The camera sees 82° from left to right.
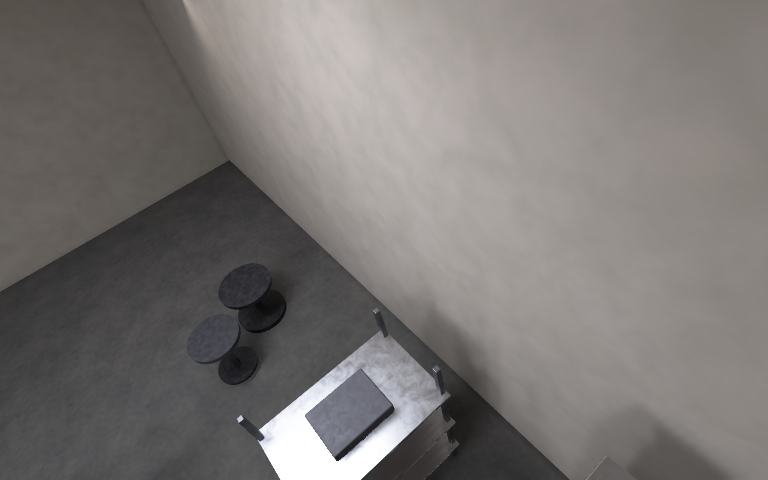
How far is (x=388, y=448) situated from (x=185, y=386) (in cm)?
250.4

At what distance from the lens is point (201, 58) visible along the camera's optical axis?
4240 mm

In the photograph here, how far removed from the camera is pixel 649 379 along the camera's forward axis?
5.516ft

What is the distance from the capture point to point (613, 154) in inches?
48.37

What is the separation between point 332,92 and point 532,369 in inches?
73.50

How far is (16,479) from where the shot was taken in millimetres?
3706

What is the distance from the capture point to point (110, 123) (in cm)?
520.4

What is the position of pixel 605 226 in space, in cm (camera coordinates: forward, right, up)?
(140.7, 70.1, 4.3)

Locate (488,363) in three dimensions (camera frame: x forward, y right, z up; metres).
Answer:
(2.923, 0.687, -0.812)

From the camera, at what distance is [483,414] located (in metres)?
3.367

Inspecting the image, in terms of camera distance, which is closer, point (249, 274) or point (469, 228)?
point (469, 228)

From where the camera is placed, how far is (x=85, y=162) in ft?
17.202

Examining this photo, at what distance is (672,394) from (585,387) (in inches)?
19.75

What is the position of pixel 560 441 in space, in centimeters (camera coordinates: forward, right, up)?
(272.6, 108.2, -123.6)

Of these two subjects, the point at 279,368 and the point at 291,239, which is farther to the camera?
the point at 291,239

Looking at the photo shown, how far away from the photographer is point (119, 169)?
18.102 feet

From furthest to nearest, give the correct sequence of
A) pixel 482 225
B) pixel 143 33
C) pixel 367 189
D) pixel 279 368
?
pixel 143 33, pixel 279 368, pixel 367 189, pixel 482 225

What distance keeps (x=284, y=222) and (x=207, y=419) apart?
90.85 inches

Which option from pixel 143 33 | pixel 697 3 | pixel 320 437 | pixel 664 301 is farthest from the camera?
pixel 143 33

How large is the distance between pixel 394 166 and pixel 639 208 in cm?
129.8

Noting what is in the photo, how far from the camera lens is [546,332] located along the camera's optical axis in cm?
208.8

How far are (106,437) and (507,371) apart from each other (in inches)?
135.23
